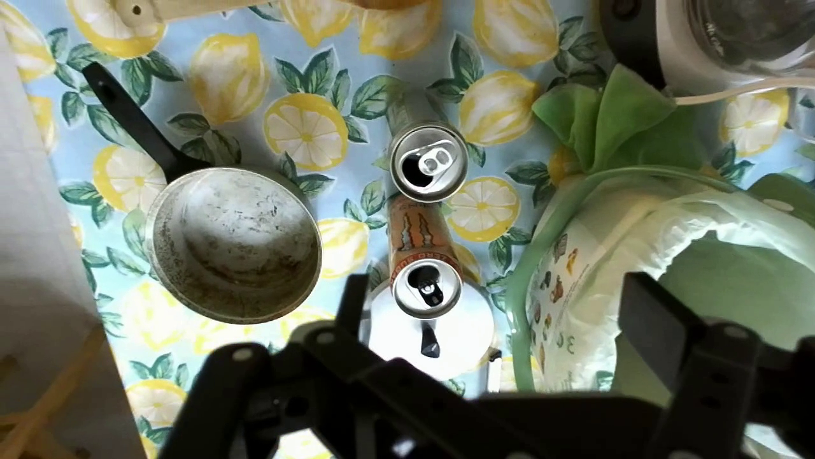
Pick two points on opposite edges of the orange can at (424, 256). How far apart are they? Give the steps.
Real span ≈ 5.3 cm
Edge pixels: (389, 257), (456, 256)
Span in the image = √((456 - 389)² + (257 - 256)²) = 67 px
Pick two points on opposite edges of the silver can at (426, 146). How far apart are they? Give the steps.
Real span ≈ 5.1 cm
Edge pixels: (389, 146), (466, 146)
Span in the image = 466 - 389 = 77 px
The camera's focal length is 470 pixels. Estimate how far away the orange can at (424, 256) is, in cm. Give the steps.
Depth = focal length · real span / span in the image = 470 · 5.3 / 67 = 37.2 cm
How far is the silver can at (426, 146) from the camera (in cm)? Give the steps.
Depth = focal length · real span / span in the image = 470 · 5.1 / 77 = 31.1 cm
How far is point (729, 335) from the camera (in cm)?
11.4
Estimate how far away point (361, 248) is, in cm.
50.8
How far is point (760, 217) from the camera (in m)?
0.275
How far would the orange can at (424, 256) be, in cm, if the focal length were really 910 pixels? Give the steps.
Depth = focal length · real span / span in the image = 910 · 5.3 / 67 = 72.0 cm
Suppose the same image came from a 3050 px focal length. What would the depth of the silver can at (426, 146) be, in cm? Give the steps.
Depth = focal length · real span / span in the image = 3050 · 5.1 / 77 = 202.0 cm
